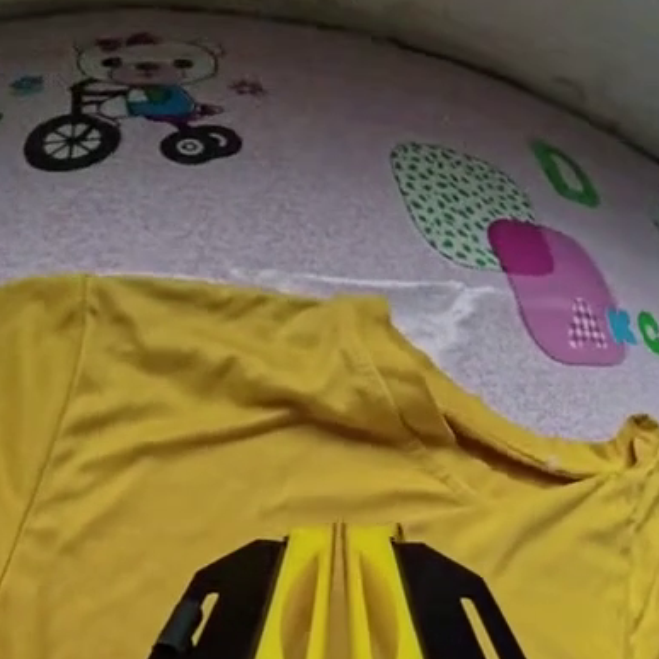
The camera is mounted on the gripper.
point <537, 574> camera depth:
26.8 cm
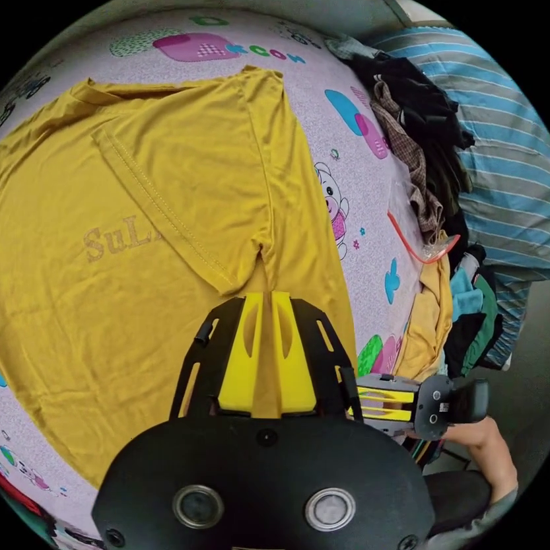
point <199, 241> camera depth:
19.4 cm
